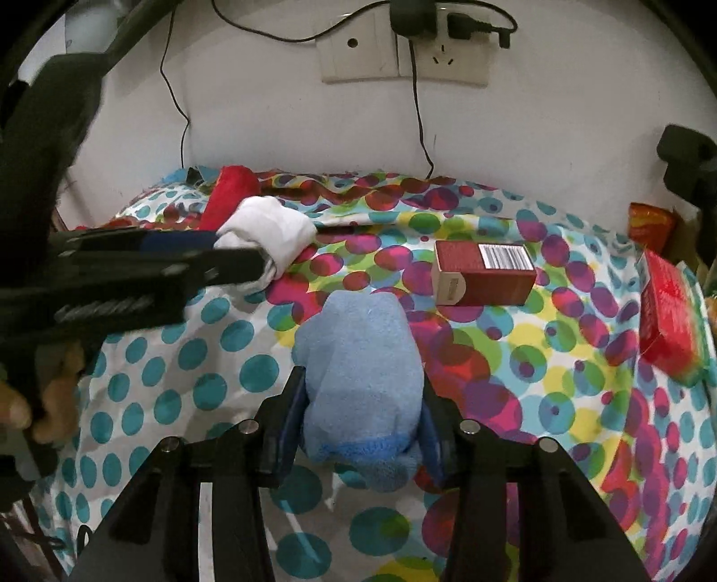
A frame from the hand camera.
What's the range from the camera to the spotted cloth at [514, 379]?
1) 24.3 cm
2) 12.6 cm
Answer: 2)
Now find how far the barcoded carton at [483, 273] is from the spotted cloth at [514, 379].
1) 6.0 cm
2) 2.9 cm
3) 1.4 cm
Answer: 1)
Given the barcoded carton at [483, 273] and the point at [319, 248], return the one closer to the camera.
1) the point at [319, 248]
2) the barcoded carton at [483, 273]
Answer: 2)
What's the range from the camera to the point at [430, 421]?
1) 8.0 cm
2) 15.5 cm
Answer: 1)
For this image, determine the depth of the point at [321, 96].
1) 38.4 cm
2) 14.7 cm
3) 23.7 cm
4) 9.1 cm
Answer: 3)
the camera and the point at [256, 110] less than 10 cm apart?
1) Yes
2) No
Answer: 2)
